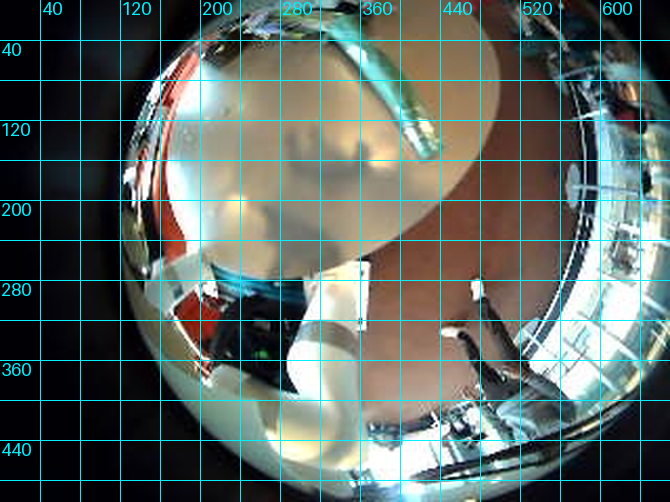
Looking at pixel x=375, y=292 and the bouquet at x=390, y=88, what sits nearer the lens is the bouquet at x=390, y=88.
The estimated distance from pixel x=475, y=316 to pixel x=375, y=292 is 110 centimetres.
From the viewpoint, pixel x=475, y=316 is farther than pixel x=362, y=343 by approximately 18 centimetres.
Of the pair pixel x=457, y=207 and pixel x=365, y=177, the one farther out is pixel x=457, y=207.
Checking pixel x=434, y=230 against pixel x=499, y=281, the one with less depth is pixel x=434, y=230.
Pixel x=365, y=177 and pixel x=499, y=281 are 164 centimetres apart.
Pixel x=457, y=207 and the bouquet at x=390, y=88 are 103 centimetres apart.
